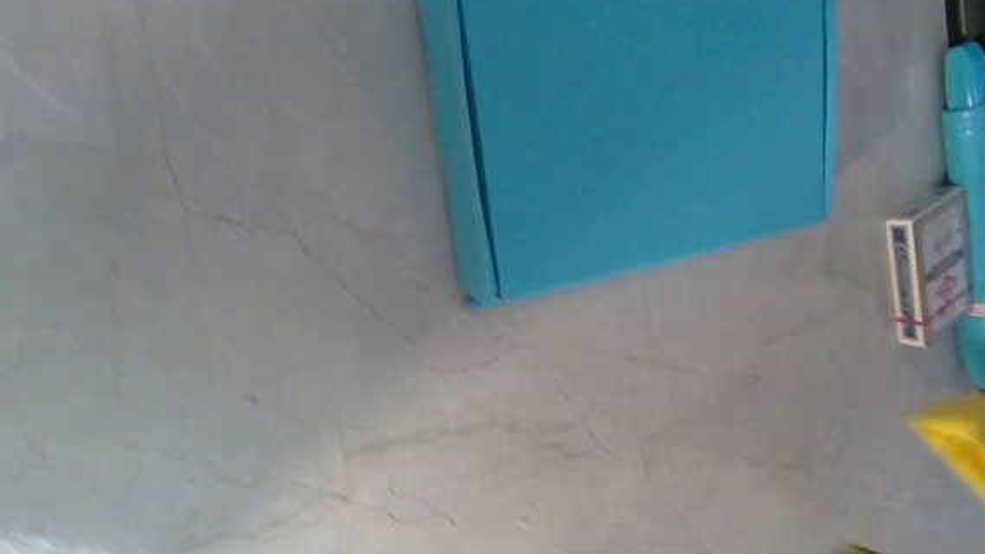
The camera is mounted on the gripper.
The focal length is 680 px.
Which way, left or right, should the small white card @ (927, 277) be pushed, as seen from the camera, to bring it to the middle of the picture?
Left
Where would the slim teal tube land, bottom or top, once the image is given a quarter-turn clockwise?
Bottom
